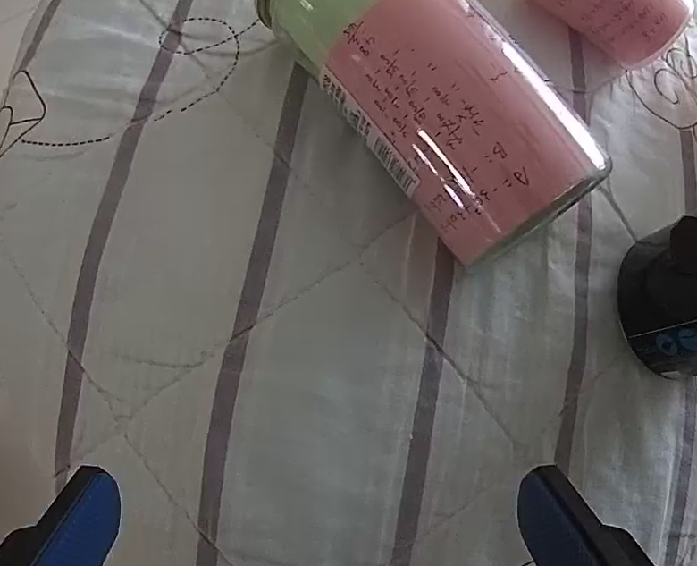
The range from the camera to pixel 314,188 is 8 inches.
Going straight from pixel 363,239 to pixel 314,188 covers 1 inch.
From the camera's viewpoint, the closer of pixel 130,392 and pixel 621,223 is pixel 130,392.
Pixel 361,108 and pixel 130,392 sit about 5 inches from each other.
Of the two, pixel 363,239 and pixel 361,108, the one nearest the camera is pixel 361,108.
